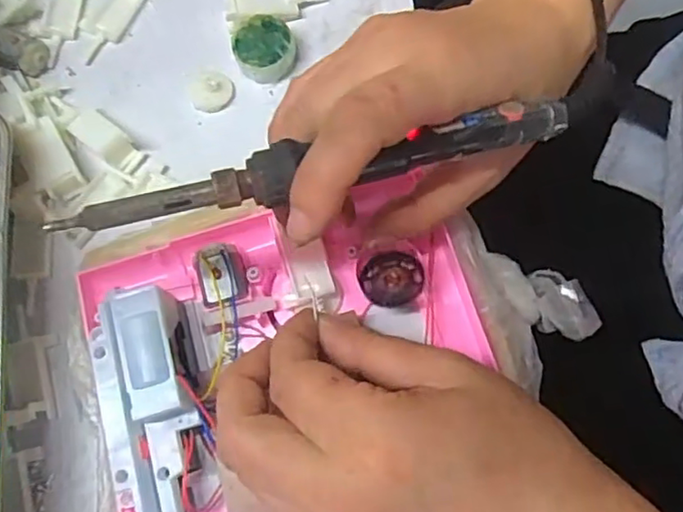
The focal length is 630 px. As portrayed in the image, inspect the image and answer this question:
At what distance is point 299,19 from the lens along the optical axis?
356 millimetres

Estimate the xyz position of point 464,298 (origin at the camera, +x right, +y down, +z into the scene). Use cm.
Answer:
(5.4, 1.9, 27.6)

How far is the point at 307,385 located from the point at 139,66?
0.232m

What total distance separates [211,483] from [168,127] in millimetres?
188

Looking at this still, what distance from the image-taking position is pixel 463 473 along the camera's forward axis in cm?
19.1

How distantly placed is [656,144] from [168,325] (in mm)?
271

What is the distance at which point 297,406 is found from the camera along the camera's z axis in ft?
0.681

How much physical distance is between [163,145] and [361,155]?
18.1 centimetres

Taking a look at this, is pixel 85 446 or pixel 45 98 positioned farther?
pixel 45 98

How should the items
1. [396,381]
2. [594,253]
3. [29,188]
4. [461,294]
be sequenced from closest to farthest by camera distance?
[396,381] < [461,294] < [29,188] < [594,253]

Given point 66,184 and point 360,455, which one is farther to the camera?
point 66,184

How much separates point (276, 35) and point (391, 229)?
14.4cm

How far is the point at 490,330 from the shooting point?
0.885ft

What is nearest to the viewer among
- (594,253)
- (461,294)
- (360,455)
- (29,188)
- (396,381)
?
(360,455)

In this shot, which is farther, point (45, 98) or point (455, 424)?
point (45, 98)

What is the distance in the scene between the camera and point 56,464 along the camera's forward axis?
0.296m

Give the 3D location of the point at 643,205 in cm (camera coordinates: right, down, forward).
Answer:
(16.2, -2.7, 33.7)

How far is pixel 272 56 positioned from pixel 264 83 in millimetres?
17

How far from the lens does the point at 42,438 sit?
298mm

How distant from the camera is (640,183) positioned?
0.341m

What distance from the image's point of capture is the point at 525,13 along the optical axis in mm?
245

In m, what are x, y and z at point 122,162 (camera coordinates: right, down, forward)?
(-0.115, -0.049, 0.330)

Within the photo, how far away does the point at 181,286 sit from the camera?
284 millimetres
